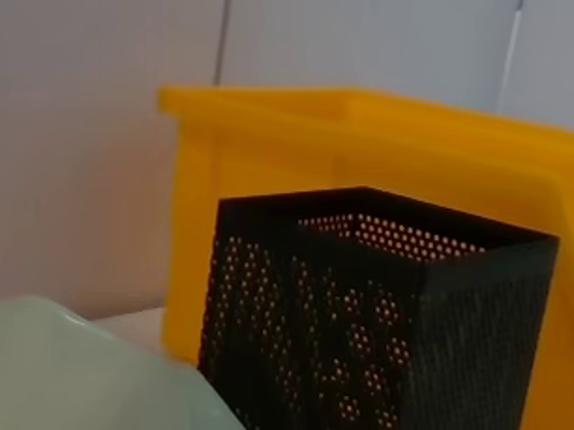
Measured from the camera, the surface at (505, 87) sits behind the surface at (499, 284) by 24.3in.
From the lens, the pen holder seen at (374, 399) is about 11.5in away.
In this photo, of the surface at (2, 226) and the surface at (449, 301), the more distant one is the surface at (2, 226).
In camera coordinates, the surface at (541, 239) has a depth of 13.1in.
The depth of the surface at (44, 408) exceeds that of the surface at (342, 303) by 1.9in.
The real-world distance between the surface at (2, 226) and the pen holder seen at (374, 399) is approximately 9.6in.
